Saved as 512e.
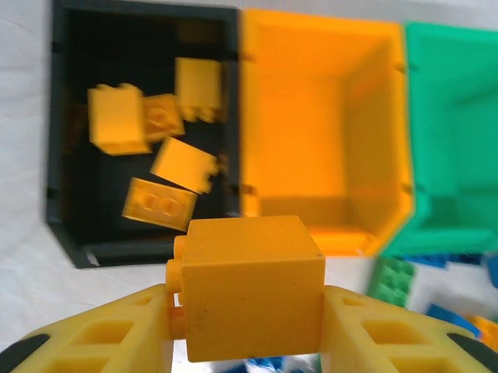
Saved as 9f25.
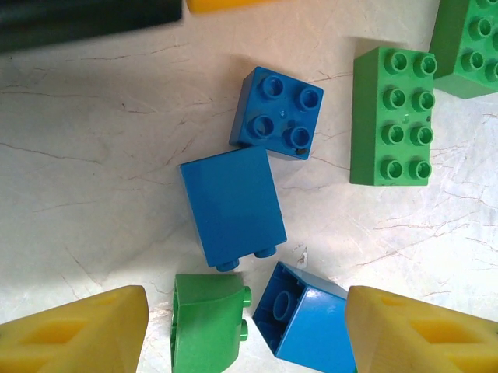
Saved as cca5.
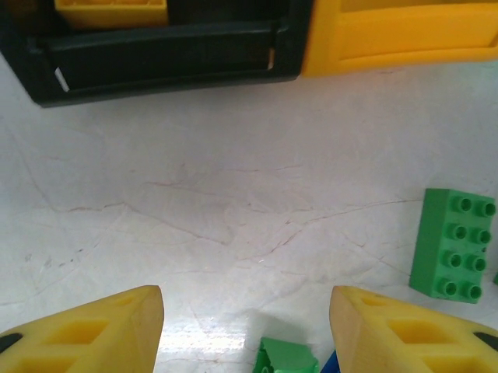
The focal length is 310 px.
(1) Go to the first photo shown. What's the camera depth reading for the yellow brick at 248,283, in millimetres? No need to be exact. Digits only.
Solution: 78
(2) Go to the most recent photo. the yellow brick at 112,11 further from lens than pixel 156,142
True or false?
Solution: false
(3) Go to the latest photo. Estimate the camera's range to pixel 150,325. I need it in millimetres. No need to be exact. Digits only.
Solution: 82
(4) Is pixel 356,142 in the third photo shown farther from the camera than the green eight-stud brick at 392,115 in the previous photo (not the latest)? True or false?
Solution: true
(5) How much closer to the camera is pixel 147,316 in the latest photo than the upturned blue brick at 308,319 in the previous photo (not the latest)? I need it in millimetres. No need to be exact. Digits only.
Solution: 42
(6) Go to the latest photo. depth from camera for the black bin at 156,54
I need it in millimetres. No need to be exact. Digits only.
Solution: 127
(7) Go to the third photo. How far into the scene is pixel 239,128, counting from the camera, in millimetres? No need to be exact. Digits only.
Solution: 173
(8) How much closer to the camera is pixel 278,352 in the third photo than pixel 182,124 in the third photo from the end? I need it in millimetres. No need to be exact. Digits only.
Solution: 102
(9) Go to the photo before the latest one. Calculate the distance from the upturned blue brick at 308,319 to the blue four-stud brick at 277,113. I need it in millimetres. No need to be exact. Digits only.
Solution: 84
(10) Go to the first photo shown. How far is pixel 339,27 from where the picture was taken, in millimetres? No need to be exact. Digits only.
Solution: 216
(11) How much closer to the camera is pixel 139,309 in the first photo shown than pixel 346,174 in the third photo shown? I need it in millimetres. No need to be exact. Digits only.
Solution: 110
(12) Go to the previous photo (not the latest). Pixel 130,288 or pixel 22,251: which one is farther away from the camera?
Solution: pixel 22,251
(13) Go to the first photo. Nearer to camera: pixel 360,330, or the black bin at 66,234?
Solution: pixel 360,330
